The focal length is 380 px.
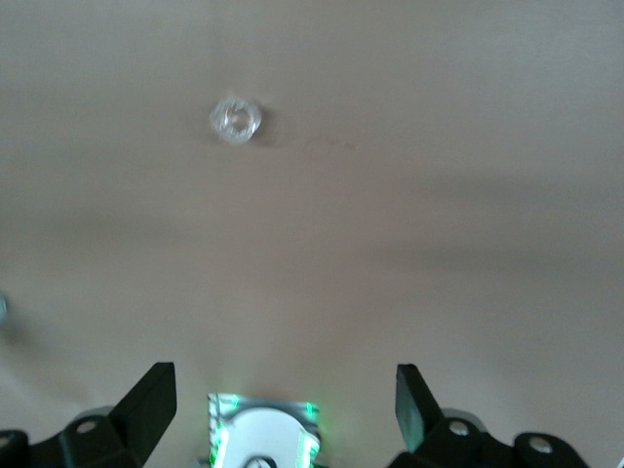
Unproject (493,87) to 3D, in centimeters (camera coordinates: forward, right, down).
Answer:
(45.2, 21.6, -17.9)

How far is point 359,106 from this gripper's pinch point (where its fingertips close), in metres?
0.379

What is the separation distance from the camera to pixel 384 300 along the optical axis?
575 millimetres

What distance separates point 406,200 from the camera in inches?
20.12

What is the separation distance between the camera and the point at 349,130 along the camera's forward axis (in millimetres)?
478

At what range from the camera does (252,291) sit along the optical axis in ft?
1.892

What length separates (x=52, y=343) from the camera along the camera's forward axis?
0.632m

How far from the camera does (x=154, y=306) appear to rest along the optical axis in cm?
59.5

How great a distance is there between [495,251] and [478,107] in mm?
202

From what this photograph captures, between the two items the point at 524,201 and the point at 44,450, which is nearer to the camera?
the point at 44,450

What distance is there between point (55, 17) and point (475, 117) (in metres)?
0.517

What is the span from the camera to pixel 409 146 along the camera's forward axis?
483mm

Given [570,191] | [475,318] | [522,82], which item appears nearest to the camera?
[522,82]

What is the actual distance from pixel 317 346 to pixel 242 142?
340 millimetres

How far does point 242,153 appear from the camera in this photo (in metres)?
0.495

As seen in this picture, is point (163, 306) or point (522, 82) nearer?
point (522, 82)

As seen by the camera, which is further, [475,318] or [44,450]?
[475,318]

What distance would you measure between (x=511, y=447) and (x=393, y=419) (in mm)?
634

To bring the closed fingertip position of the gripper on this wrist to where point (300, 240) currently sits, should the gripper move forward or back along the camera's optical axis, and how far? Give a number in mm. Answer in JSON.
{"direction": "forward", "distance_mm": 377}

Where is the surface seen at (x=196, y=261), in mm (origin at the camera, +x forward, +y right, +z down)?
(561, -176, 39)

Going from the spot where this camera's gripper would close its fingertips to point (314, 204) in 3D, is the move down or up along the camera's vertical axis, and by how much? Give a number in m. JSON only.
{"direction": "up", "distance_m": 0.103}

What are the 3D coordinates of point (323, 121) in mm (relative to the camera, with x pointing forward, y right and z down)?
(475, 11, -144)

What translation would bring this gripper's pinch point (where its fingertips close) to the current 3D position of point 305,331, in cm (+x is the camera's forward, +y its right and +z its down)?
(43.9, -0.3, 9.4)

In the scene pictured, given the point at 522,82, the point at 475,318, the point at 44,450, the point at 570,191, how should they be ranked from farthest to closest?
1. the point at 475,318
2. the point at 570,191
3. the point at 522,82
4. the point at 44,450

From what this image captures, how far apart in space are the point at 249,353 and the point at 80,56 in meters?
0.481

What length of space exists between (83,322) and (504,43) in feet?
2.374

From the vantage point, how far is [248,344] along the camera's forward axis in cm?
61.8
